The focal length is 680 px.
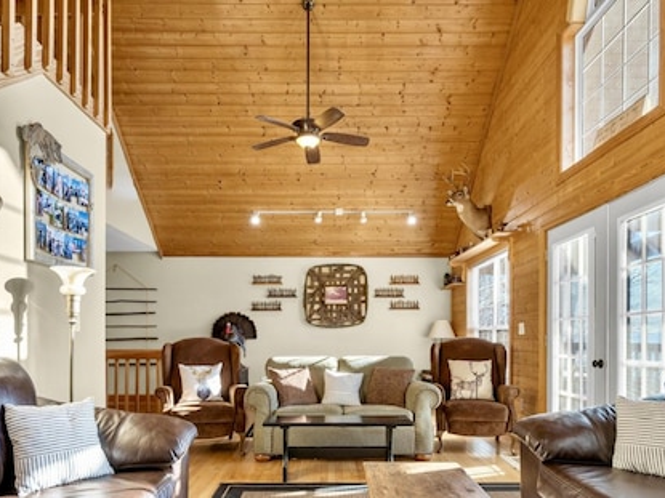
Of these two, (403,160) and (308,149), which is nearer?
(308,149)

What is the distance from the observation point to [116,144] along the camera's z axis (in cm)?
731

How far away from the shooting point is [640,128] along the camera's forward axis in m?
4.19

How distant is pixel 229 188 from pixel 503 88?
3.32 m

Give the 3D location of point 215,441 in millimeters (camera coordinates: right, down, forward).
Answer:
(-1126, 1850, 6574)

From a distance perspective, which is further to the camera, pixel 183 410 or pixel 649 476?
pixel 183 410

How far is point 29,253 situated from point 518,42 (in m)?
4.73

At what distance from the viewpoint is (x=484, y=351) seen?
6484 mm

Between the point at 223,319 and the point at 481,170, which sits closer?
the point at 481,170

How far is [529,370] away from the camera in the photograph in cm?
622

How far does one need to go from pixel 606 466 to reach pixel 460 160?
5082 millimetres

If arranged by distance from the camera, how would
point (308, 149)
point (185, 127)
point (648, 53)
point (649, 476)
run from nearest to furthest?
point (649, 476) → point (648, 53) → point (308, 149) → point (185, 127)

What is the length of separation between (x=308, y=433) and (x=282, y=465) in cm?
48

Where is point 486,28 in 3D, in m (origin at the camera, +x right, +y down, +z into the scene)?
(1.46, -2.10, 6.51)

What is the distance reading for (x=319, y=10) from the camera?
20.6 ft

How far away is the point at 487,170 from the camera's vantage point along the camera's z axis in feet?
24.7

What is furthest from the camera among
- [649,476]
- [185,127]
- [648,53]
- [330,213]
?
[330,213]

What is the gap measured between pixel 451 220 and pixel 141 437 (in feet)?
20.1

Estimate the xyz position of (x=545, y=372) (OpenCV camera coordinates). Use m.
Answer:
(1.78, 1.03, 5.74)

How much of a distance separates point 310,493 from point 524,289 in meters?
3.00

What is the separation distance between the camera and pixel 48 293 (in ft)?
14.0

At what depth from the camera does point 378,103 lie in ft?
23.3

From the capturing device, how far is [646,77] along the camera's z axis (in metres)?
4.51
